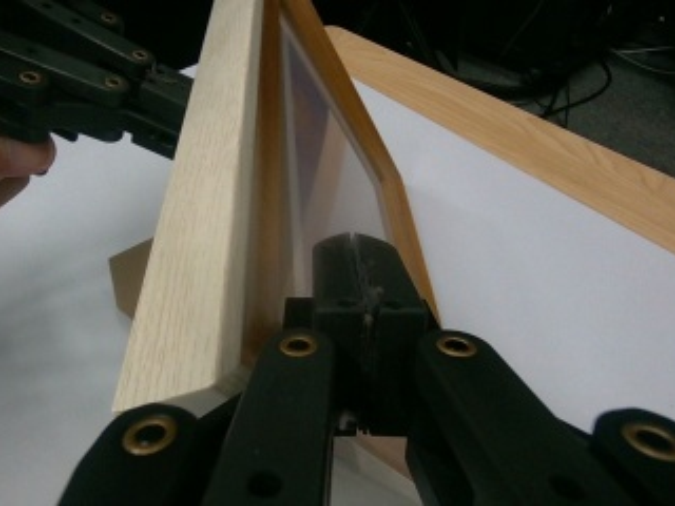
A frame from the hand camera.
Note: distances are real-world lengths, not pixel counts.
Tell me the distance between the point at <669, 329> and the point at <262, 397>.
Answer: Looks like 0.288 m.
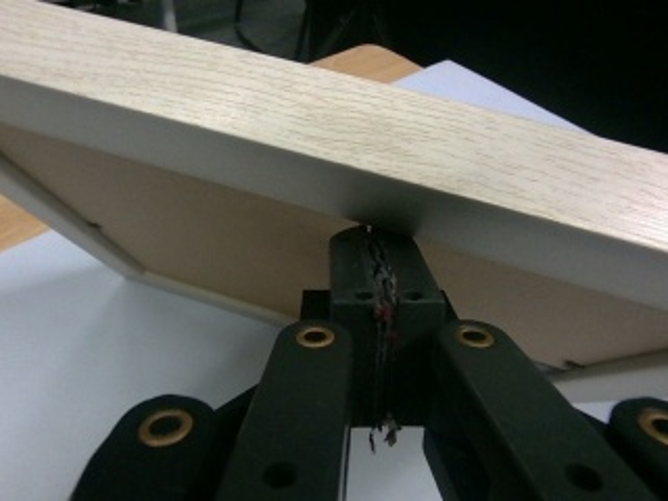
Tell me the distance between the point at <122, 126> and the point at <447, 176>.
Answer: Looks like 0.076 m.
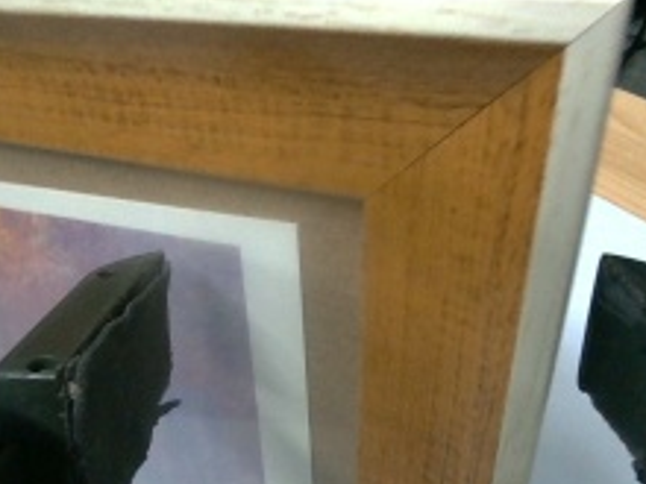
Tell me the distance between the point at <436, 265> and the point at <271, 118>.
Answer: Looks like 0.026 m.
